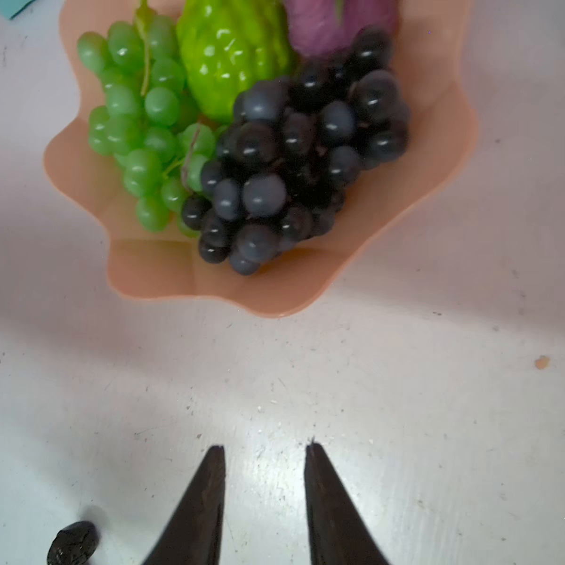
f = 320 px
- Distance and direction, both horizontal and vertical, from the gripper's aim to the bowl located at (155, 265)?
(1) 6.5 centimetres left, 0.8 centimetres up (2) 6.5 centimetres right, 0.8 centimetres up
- (1)
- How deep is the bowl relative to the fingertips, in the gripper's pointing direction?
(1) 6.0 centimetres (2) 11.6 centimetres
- (2)
